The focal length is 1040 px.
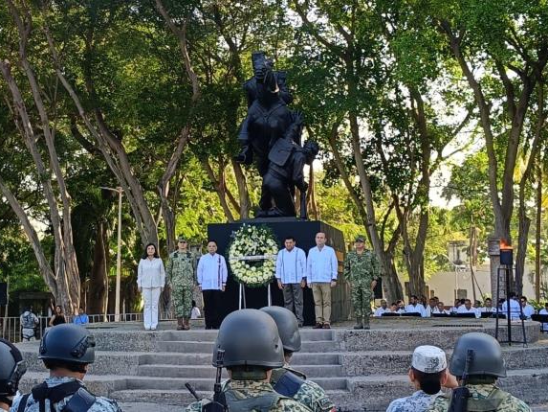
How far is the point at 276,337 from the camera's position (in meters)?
4.61

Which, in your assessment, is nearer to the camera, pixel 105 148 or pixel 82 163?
pixel 105 148

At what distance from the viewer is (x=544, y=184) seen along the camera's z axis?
4495 centimetres

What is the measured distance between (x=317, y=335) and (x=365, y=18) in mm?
18265

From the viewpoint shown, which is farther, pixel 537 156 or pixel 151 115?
pixel 537 156

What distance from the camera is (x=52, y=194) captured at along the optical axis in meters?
30.6

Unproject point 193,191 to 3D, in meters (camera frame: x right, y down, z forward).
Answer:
(-3.18, -0.59, 41.06)

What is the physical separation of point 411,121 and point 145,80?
382 inches

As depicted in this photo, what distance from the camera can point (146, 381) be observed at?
1484 centimetres

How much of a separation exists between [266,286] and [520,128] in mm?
15392

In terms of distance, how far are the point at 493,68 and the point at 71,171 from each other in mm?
16819

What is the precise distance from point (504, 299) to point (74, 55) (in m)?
14.5

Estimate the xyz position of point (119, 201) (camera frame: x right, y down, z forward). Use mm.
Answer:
(-6323, -176, 42265)

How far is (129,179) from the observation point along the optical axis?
30.7 metres

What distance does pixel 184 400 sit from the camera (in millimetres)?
14068

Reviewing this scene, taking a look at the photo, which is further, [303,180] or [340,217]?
[340,217]

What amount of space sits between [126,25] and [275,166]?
1420cm

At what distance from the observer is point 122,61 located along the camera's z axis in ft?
104

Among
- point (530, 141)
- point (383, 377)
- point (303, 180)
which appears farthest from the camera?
point (530, 141)

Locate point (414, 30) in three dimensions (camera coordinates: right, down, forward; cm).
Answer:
(398, -497, 2954)

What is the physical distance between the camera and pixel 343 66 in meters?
32.1

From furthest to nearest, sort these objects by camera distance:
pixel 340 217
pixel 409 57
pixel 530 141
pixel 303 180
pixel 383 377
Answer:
pixel 340 217 → pixel 530 141 → pixel 409 57 → pixel 303 180 → pixel 383 377

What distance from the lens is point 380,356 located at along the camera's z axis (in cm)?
1471
